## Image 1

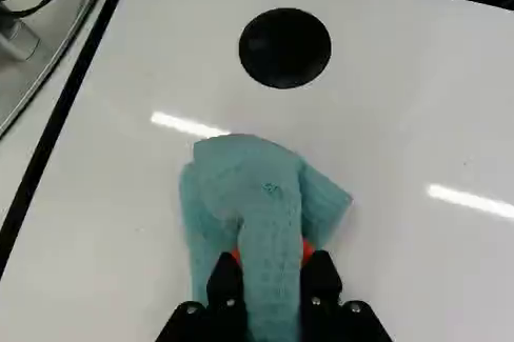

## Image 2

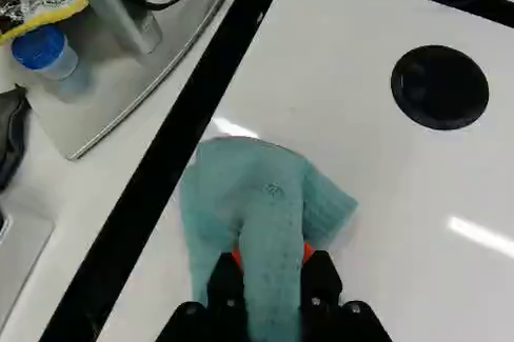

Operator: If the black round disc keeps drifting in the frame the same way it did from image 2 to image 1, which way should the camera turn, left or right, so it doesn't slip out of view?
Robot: left
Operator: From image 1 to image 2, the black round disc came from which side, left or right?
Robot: left
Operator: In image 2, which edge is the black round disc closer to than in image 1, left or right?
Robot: right
